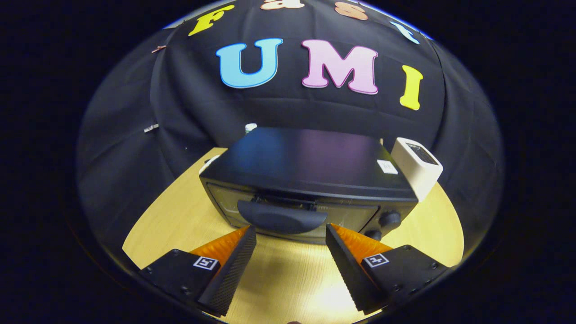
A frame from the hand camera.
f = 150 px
[request] Out of pixel (208, 186) and pixel (283, 263), which one is the farther away?
(1) pixel (283, 263)
(2) pixel (208, 186)
[reply] (1) pixel (283, 263)
[request] Next, the distance between pixel (249, 83) and pixel (222, 149).
(1) 21.3 cm
(2) 41.3 cm
(3) 79.9 cm
(4) 154.6 cm
[reply] (2) 41.3 cm
[request] Work out how far pixel (346, 63) is from the camera's viewpoint.
(1) 49.2 cm
(2) 20.6 cm
(3) 76.0 cm
(4) 31.8 cm
[reply] (1) 49.2 cm
[request] Estimate the distance between the camera and pixel (225, 123).
(1) 16.5 cm
(2) 44.4 cm
(3) 27.1 cm
(4) 72.9 cm
[reply] (4) 72.9 cm
[request] How far away does pixel (203, 177) sit from the point where this was shot?
(1) 33.6 cm
(2) 58.7 cm
(3) 102.8 cm
(4) 19.2 cm
[reply] (4) 19.2 cm
